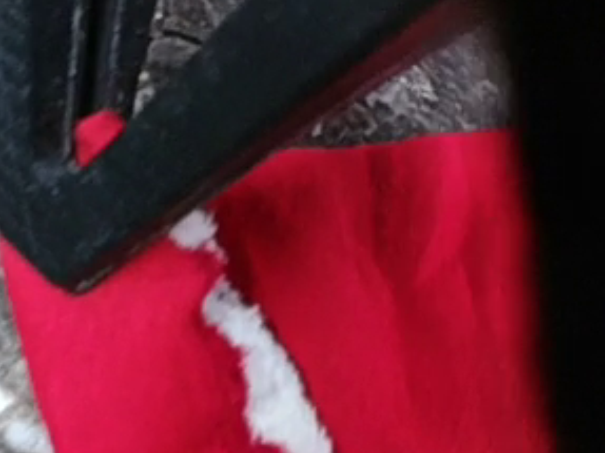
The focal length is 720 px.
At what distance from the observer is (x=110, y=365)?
0.276ft

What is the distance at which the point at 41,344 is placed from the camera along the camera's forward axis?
8.7cm

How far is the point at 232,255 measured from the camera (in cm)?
11.0

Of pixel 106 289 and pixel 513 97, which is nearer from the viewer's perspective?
pixel 106 289

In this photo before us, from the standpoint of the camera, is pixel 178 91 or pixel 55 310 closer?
pixel 178 91

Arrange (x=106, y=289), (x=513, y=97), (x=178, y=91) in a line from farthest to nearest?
(x=513, y=97) → (x=106, y=289) → (x=178, y=91)

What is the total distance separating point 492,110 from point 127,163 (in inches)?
3.45

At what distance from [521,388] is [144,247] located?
7.7 centimetres

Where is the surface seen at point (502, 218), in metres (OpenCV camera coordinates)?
(0.036, -0.002, 0.127)

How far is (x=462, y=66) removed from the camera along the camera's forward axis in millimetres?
137

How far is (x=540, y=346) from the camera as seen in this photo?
0.12 m

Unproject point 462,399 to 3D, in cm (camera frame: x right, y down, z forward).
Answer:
(2.8, 2.9, 12.0)

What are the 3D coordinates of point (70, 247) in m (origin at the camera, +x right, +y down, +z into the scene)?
(-0.027, 0.002, 0.080)

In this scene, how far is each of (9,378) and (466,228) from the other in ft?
0.26

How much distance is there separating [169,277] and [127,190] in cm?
1.6

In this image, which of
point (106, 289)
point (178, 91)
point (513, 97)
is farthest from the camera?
point (513, 97)

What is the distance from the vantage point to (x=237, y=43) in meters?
0.06

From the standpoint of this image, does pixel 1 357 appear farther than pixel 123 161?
Yes

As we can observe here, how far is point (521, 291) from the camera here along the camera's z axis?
125mm

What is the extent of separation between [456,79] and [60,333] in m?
0.09

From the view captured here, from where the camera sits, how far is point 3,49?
0.238ft

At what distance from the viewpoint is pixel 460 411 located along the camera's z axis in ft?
0.39
